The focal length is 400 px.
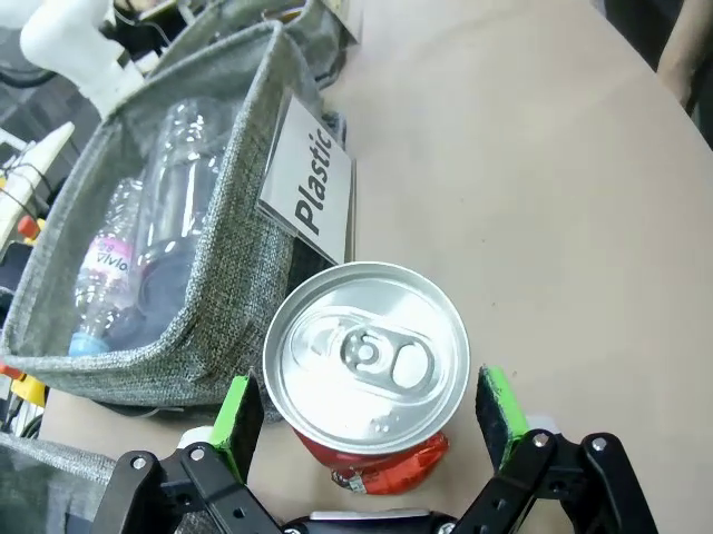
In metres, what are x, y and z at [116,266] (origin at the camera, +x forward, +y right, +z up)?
(0.267, -0.181, 0.007)

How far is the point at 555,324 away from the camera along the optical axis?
0.199m

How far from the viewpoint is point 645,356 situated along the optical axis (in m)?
0.171

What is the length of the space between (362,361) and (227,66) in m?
0.330

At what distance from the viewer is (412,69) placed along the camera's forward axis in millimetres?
379

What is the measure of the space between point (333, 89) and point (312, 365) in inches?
14.75

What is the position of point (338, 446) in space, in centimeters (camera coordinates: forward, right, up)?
(8.5, -0.4, -3.9)

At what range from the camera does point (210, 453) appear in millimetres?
96

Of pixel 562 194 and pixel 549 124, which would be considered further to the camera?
pixel 549 124

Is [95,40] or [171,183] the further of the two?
[95,40]

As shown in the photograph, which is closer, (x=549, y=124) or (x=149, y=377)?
(x=149, y=377)

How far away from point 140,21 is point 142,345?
2.589m

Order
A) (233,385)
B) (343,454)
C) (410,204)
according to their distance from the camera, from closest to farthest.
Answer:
(343,454) < (233,385) < (410,204)

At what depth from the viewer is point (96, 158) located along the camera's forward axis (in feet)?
1.056

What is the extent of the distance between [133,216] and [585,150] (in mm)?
361

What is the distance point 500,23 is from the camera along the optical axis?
39.3 cm

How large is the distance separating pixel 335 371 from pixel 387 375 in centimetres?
1.2

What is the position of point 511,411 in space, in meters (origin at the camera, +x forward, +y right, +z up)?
(0.112, 0.047, -0.041)

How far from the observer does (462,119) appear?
0.310m

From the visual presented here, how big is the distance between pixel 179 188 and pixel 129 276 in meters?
0.077

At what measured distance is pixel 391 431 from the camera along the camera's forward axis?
0.086 m

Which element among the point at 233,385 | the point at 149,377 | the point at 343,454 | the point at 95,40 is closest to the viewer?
the point at 343,454

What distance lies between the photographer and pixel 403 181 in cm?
29.1
